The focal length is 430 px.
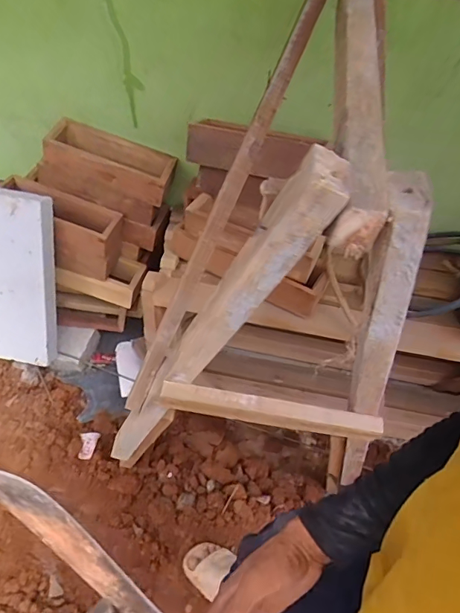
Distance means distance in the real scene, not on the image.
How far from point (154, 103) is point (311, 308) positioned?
2.668 feet

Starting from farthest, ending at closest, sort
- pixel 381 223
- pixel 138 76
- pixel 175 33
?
pixel 138 76 > pixel 175 33 > pixel 381 223

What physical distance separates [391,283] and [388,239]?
77 millimetres

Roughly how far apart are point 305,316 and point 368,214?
88.0 centimetres

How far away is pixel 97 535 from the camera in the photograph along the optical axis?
4.105 feet

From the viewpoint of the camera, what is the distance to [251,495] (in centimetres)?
137.1

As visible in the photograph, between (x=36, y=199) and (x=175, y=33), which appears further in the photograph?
(x=36, y=199)

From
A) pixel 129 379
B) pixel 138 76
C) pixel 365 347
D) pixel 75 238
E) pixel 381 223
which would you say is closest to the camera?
pixel 381 223

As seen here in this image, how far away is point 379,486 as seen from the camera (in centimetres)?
45.9

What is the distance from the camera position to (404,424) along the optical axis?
1.662m

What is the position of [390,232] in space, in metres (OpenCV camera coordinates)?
(0.185, -0.085, 0.494)

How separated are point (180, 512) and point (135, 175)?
1.064 m

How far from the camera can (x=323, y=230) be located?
19.63 inches

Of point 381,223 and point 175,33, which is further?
point 175,33

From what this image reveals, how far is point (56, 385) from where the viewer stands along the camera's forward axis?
5.253 feet

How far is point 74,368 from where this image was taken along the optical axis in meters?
1.617

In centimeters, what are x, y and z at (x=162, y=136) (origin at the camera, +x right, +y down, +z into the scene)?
(-22.8, -57.6, 145.4)

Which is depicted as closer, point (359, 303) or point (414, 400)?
point (359, 303)

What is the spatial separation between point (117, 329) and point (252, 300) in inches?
49.22

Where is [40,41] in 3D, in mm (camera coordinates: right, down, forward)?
(-551, -772, 1249)

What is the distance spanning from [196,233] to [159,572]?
3.230ft

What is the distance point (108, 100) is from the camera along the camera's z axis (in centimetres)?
137.7

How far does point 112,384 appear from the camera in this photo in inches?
63.84
